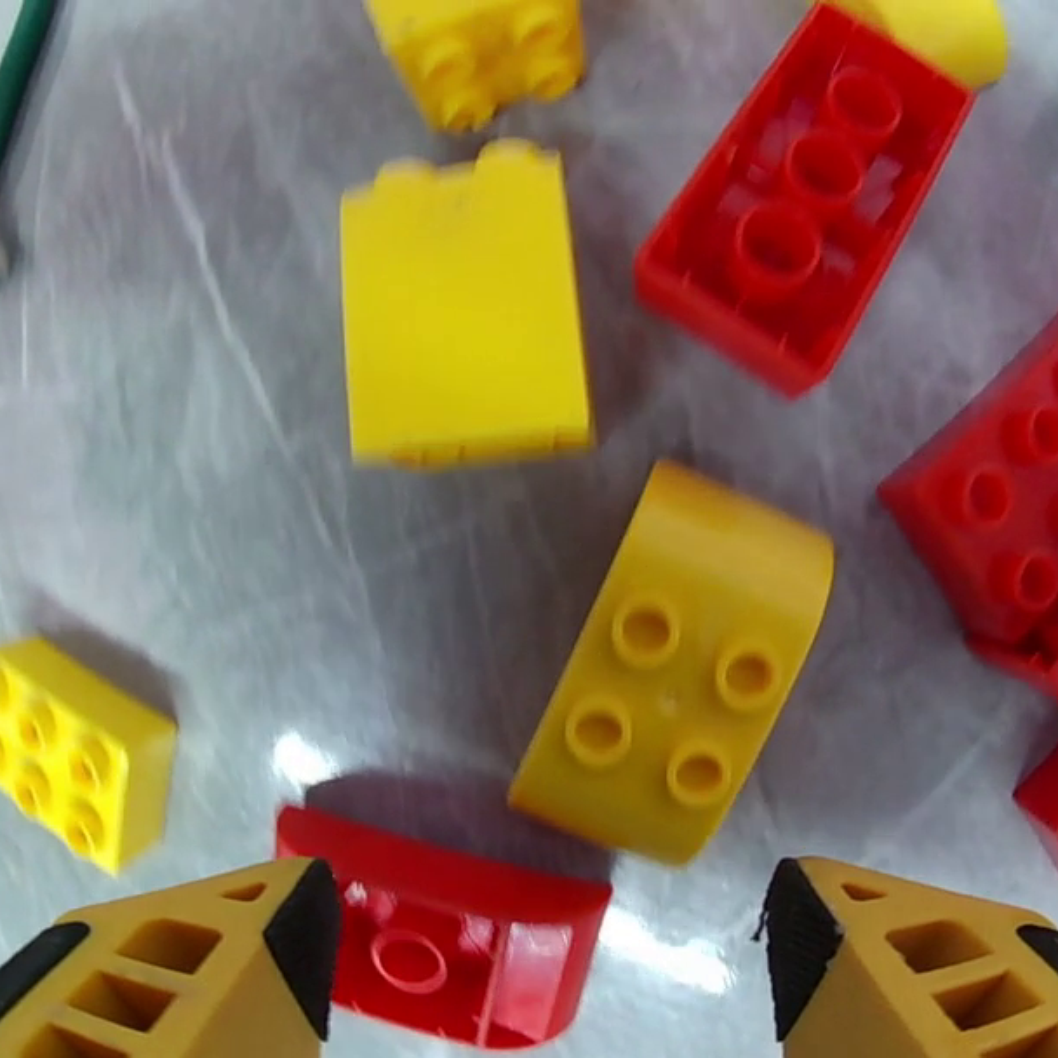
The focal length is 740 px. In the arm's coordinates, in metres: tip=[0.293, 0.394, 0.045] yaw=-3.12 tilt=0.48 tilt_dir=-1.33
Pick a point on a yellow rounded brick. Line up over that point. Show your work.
Yellow rounded brick: at (676, 670)
Going straight down, the gripper lands at: (573, 843)
Error right in the picture ≈ 0.015 m
Error up in the picture ≈ 0.030 m
Picture right, in the arm's axes = (cos(yaw), sin(yaw)) = (cos(-3.12), sin(-3.12)) = (-1.000, -0.022)
Picture up, in the arm's axes = (-sin(yaw), cos(yaw)) = (0.022, -1.000)
Move = error right × picture right + error up × picture up = 0.015 × (-1.000, -0.022) + 0.030 × (0.022, -1.000) = (-0.014, -0.030) m
Target = tip + move = (0.293, 0.394) + (-0.014, -0.030) = (0.279, 0.364) m
Length of the move = √((-0.014)² + (-0.030)²) = 0.033 m
Already lined up (within 0.02 m)? 0.033 ≥ 0.02, so no
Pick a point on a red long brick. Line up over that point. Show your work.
Red long brick: at (806, 194)
Going straight down, the gripper lands at: (573, 843)
Error right in the picture ≈ 0.036 m
Error up in the picture ≈ 0.098 m
Picture right, in the arm's axes = (cos(yaw), sin(yaw)) = (cos(-3.12), sin(-3.12)) = (-1.000, -0.022)
Picture up, in the arm's axes = (-sin(yaw), cos(yaw)) = (0.022, -1.000)
Move = error right × picture right + error up × picture up = 0.036 × (-1.000, -0.022) + 0.098 × (0.022, -1.000) = (-0.034, -0.099) m
Target = tip + move = (0.293, 0.394) + (-0.034, -0.099) = (0.259, 0.295) m
Length of the move = √((-0.034)² + (-0.099)²) = 0.105 m
Already lined up (within 0.02 m)? 0.105 ≥ 0.02, so no
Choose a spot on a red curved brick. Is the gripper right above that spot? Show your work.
Red curved brick: at (441, 940)
Going straight down, the gripper lands at: (573, 843)
Error right in the picture ≈ -0.022 m
Error up in the picture ≈ -0.020 m
Picture right, in the arm's axes = (cos(yaw), sin(yaw)) = (cos(-3.12), sin(-3.12)) = (-1.000, -0.022)
Picture up, in the arm's axes = (-sin(yaw), cos(yaw)) = (0.022, -1.000)
Move = error right × picture right + error up × picture up = -0.022 × (-1.000, -0.022) + (-0.020) × (0.022, -1.000) = (0.022, 0.020) m
Target = tip + move = (0.293, 0.394) + (0.022, 0.020) = (0.315, 0.414) m
Length of the move = √(0.022² + 0.020²) = 0.030 m
Lined up (within 0.02 m)? 0.030 ≥ 0.02, so no
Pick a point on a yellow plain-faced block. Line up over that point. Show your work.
Yellow plain-faced block: at (467, 307)
Going straight down, the gripper lands at: (573, 843)
Error right in the picture ≈ -0.012 m
Error up in the picture ≈ 0.078 m
Picture right, in the arm's axes = (cos(yaw), sin(yaw)) = (cos(-3.12), sin(-3.12)) = (-1.000, -0.022)
Picture up, in the arm's axes = (-sin(yaw), cos(yaw)) = (0.022, -1.000)
Move = error right × picture right + error up × picture up = -0.012 × (-1.000, -0.022) + 0.078 × (0.022, -1.000) = (0.014, -0.078) m
Target = tip + move = (0.293, 0.394) + (0.014, -0.078) = (0.307, 0.316) m
Length of the move = √(0.014² + (-0.078)²) = 0.079 m
Already lined up (within 0.02 m)? 0.079 ≥ 0.02, so no
